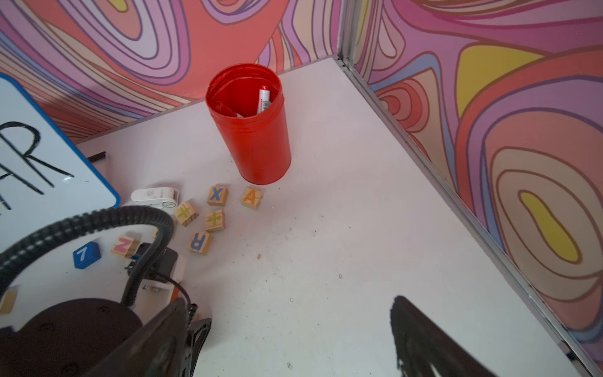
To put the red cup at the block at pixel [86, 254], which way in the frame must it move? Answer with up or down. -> down
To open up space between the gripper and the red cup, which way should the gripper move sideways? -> right
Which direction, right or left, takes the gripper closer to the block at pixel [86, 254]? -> left
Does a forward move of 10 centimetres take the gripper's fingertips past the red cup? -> no
